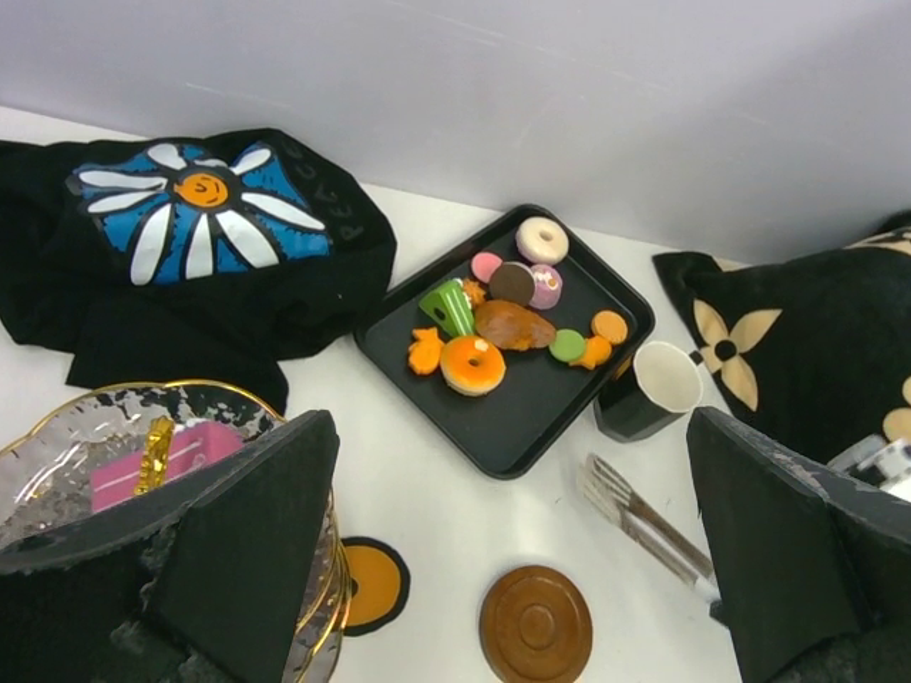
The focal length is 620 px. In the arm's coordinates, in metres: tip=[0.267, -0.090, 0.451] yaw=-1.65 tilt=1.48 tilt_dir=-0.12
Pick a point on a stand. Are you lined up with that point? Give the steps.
Stand: at (63, 443)
Going straight down, the gripper lands at: (318, 652)
Offset right in the picture ≈ -0.153 m
Offset up in the picture ≈ 0.056 m
Picture right, in the arm's axes = (cos(yaw), sin(yaw)) = (cos(-1.65), sin(-1.65)) = (-0.079, -0.997)
Picture up, in the arm's axes = (-sin(yaw), cos(yaw)) = (0.997, -0.079)
Move = offset right · picture right + offset up · picture up = -0.153 · (-0.079, -0.997) + 0.056 · (0.997, -0.079) = (0.068, 0.148) m
New position = tip + move = (0.267, -0.090) + (0.068, 0.148) = (0.335, 0.058) m
Length of the move = √(0.068² + 0.148²) = 0.163 m
Lined up (within 0.02 m)? 0.163 ≥ 0.02, so no
